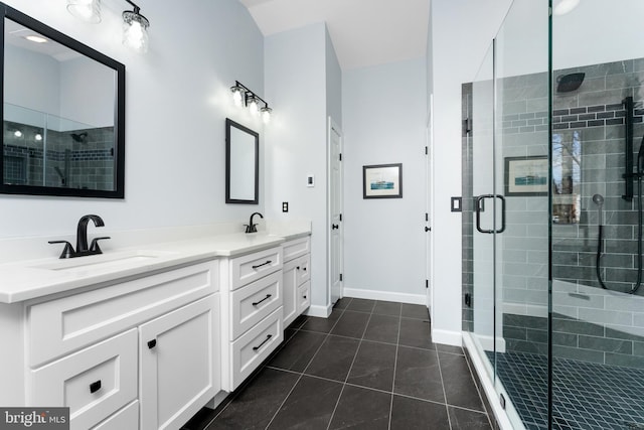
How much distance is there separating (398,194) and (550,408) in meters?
2.32

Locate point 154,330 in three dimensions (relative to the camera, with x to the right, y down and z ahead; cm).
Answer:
(-68, 47, 108)

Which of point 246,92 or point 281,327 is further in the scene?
point 246,92

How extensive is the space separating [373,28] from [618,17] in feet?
6.23

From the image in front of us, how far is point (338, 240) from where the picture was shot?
3295 millimetres

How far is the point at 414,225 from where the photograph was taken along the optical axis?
10.3 ft

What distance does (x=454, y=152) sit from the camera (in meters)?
2.19

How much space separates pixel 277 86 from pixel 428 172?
1876 mm

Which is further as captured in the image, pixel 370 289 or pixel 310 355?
pixel 370 289

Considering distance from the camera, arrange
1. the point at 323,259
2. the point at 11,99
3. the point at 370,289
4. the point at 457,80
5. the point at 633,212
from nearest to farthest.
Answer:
the point at 11,99 → the point at 633,212 → the point at 457,80 → the point at 323,259 → the point at 370,289

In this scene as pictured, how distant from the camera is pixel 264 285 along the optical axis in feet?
5.83

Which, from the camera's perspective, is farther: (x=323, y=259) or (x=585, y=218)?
(x=323, y=259)

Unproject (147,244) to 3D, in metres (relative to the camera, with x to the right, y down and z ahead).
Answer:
(-1.04, 0.17, 1.59)

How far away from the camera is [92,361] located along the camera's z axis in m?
0.87

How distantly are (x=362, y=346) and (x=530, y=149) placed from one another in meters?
1.75

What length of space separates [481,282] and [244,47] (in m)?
2.93

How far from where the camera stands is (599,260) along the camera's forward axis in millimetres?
1669

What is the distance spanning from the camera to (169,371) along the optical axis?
1.15 m

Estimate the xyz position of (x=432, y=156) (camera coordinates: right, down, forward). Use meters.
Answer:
(0.94, -0.50, 2.26)

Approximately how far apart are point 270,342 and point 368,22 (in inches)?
124

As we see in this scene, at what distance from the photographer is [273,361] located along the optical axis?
75.8 inches

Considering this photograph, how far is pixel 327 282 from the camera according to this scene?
2758mm

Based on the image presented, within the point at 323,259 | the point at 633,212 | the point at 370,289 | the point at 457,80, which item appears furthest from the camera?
the point at 370,289
